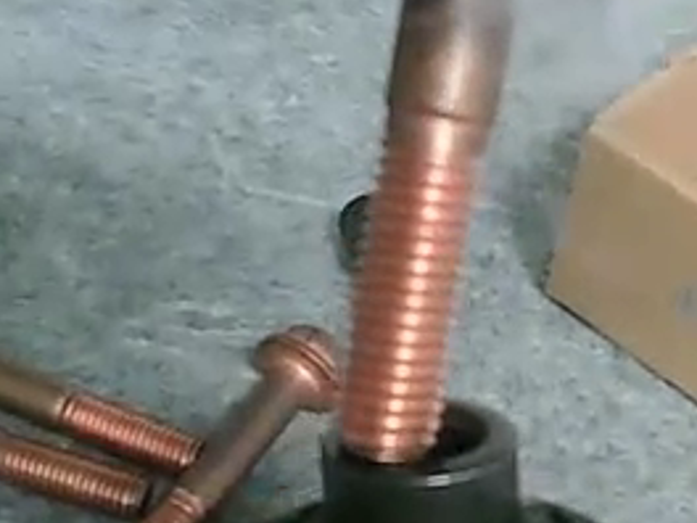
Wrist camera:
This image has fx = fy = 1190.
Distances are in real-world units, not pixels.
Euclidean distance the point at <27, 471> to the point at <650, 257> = 133 millimetres
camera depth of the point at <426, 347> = 111 millimetres
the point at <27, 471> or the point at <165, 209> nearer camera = The point at <27, 471>
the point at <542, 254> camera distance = 292 millimetres
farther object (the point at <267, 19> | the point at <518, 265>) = The point at <267, 19>
